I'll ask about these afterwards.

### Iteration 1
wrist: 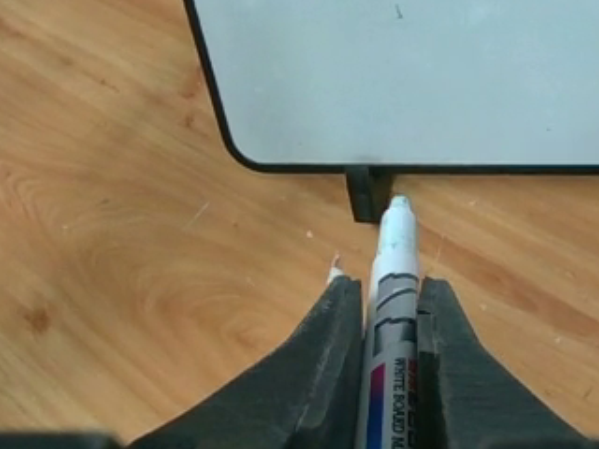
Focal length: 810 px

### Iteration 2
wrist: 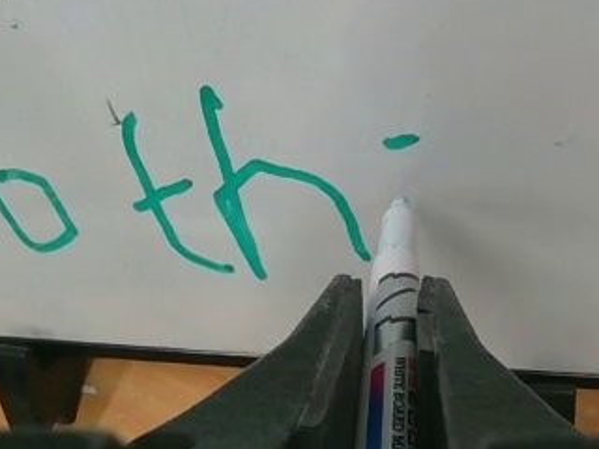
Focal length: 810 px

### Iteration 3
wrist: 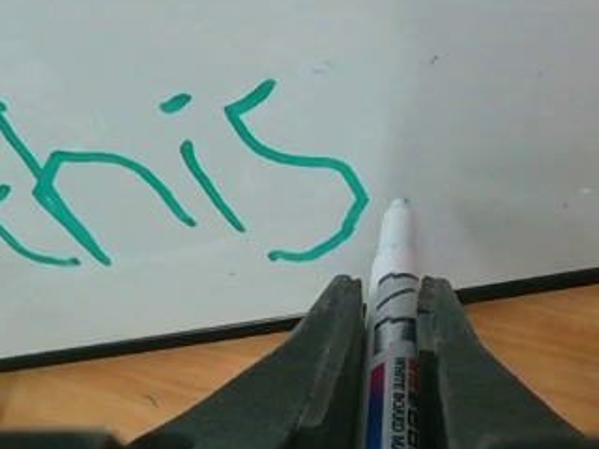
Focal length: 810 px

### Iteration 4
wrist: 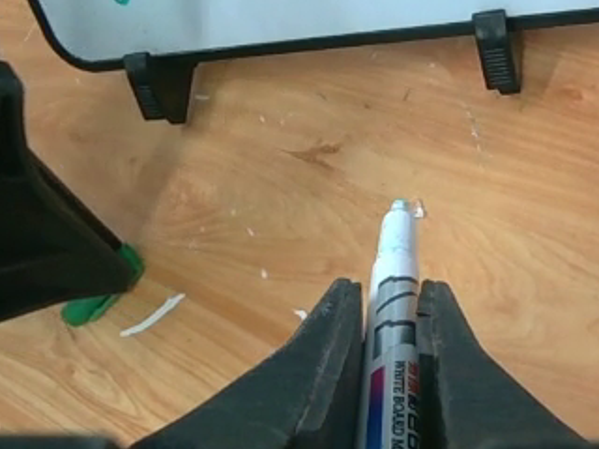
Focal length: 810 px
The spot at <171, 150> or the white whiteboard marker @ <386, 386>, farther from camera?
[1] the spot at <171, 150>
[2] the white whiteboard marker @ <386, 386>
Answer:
1
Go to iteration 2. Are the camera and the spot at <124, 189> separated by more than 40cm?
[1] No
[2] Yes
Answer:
1
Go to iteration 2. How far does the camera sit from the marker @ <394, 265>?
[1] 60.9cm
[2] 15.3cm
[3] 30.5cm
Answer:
2
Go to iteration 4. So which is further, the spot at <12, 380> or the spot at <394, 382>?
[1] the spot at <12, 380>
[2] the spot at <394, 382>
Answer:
1
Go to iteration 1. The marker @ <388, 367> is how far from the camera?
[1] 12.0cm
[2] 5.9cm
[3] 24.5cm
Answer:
1
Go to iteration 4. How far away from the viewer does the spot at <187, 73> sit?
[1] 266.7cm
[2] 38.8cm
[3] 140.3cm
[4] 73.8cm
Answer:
2
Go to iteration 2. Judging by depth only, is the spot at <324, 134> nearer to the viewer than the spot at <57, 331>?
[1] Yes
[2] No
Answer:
1
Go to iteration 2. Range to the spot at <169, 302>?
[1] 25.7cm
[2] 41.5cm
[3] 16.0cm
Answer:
1
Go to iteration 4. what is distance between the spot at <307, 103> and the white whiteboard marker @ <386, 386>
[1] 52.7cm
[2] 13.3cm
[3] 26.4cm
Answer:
3
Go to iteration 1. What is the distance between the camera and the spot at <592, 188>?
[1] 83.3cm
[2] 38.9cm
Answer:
2
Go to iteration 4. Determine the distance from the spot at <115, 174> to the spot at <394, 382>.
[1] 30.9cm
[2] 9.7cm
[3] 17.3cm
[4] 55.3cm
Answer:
1
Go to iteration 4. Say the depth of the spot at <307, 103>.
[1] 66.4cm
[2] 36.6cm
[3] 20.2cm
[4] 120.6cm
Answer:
2
